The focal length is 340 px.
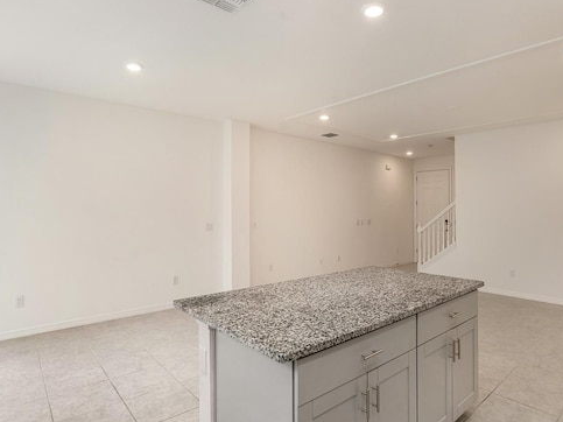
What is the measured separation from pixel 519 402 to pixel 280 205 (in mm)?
4355

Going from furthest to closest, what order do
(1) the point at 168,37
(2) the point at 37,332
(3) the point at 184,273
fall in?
(3) the point at 184,273 → (2) the point at 37,332 → (1) the point at 168,37

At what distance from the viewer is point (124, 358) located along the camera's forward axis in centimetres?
328

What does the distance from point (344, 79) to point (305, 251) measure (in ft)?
11.9

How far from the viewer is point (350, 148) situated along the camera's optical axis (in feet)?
23.8

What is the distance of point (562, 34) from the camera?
8.16 feet

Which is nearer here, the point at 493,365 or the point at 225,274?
the point at 493,365

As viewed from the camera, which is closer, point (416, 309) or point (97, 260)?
point (416, 309)

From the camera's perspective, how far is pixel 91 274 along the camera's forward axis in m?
4.27

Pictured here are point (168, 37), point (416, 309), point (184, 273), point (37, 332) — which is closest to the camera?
point (416, 309)

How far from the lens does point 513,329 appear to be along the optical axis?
383cm

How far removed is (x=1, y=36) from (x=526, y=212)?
21.6 ft

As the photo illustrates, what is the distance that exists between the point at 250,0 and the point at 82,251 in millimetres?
3481

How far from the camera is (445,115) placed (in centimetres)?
472

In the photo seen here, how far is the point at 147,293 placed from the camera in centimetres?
468

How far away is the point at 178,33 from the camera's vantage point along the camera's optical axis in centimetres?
266

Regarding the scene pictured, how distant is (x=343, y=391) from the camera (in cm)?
140

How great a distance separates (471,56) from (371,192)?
16.0 ft

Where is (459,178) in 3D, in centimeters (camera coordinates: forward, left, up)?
(592, -318, 57)

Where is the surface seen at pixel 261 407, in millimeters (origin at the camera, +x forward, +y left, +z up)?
(1393, 78, -805)

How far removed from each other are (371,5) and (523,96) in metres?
2.74

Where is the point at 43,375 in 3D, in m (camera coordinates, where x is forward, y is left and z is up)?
(2.97, 2.01, -1.40)

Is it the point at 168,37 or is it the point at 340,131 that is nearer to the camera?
the point at 168,37
